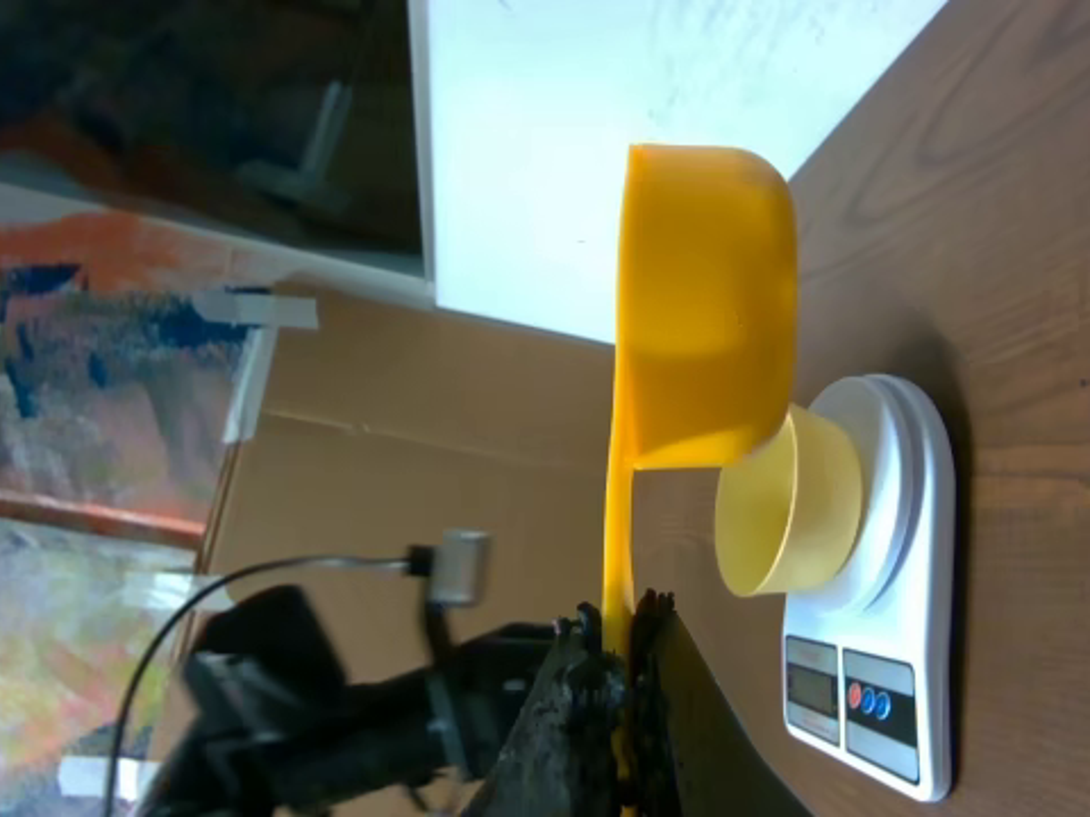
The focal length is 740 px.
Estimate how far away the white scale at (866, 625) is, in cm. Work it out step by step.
Real span ≈ 21.3 cm
Edges: (866, 771), (872, 374)
Span in pixels = √((872 - 866)² + (771 - 374)²) = 397 px
Distance = focal length × real span / span in pixels = 740 × 21.3 / 397 = 39.7 cm
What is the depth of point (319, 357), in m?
1.170
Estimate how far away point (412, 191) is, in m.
1.242
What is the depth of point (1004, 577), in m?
0.336
